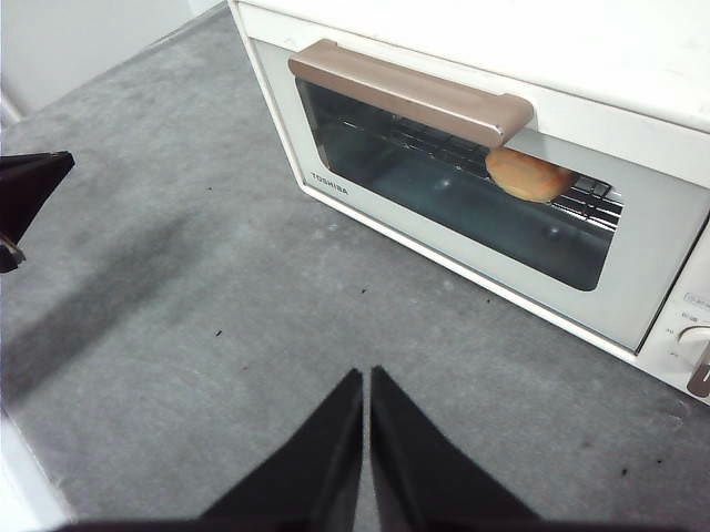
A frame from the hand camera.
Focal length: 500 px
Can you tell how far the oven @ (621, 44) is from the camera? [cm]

Approximately 20.7 centimeters

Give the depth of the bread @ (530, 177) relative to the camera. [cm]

Approximately 29.5 centimeters

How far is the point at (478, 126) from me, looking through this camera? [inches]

Approximately 8.4 inches

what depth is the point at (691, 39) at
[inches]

Approximately 8.0 inches

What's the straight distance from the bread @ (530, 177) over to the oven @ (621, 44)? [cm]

Approximately 9.7 centimeters

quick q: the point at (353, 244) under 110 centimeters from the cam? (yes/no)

Yes

